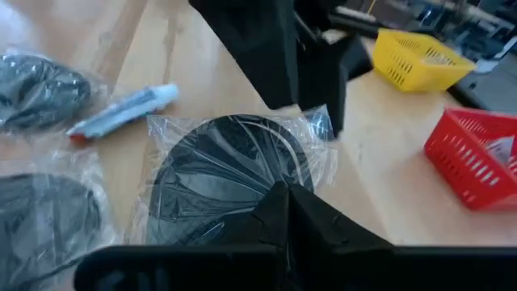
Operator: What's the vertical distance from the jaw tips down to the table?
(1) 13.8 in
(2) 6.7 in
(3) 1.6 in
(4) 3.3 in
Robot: 4
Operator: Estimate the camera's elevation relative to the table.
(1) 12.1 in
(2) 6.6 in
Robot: 2
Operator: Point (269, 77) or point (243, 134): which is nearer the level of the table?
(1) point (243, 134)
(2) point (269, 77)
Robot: 1
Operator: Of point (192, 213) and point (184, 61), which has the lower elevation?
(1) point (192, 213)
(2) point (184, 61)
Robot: 2
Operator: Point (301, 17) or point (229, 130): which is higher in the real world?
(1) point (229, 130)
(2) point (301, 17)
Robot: 2
